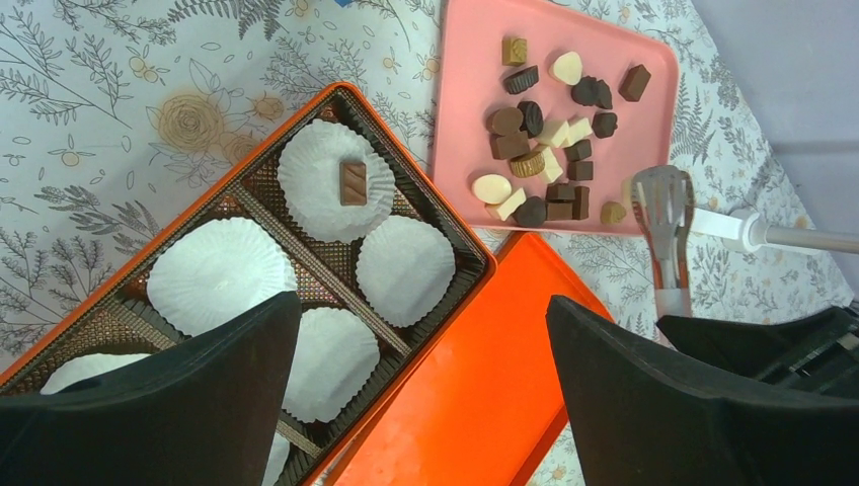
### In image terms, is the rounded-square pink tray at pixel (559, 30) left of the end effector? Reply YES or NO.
NO.

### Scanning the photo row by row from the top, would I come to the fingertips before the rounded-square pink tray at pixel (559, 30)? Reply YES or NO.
NO.

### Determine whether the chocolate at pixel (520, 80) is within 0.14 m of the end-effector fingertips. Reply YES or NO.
NO.

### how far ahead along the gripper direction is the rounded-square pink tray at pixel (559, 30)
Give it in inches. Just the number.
14.5

